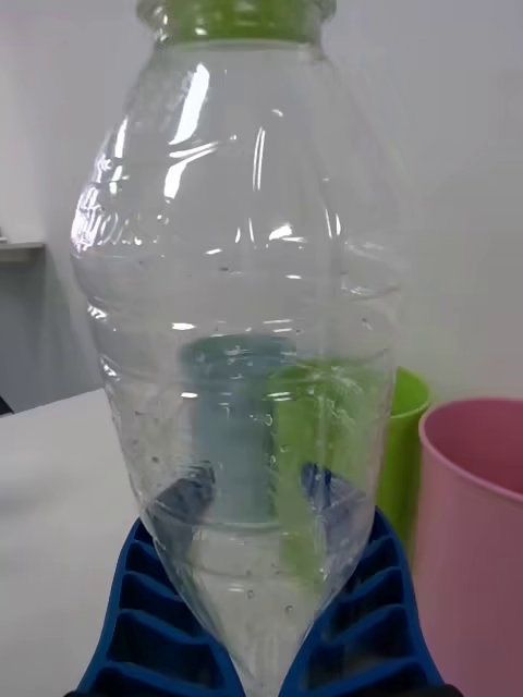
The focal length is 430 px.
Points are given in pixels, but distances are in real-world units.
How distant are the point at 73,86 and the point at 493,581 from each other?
129.9 cm

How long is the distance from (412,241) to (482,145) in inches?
4.89

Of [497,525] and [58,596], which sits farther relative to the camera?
[58,596]

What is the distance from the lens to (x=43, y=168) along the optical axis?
52.09 inches

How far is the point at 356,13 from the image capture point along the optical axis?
513mm

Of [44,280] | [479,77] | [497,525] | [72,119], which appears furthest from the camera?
[44,280]

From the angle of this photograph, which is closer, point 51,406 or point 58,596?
point 58,596

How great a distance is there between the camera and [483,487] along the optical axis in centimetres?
28.2

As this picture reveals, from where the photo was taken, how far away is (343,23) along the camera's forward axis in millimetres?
527

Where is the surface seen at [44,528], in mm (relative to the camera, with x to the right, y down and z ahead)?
(-280, 233, 558)

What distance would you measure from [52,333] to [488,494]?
1.617m

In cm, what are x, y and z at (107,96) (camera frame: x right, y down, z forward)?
(-34.3, -58.6, 96.9)

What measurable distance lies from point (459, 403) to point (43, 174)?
1410 mm

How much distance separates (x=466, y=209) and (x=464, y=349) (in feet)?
0.542

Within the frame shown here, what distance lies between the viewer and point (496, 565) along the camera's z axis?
0.965 feet

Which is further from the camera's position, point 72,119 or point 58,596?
point 72,119

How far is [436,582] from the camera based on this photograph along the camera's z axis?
0.341 m

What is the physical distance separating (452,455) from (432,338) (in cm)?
18.3

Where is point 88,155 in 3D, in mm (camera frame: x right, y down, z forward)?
(-434, -508, 1095)

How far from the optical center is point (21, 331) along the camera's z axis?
1896 mm

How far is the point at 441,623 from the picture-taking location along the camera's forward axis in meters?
0.342

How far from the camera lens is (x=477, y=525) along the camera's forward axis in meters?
0.296

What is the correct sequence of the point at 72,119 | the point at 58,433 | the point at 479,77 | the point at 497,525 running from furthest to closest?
the point at 72,119, the point at 58,433, the point at 479,77, the point at 497,525
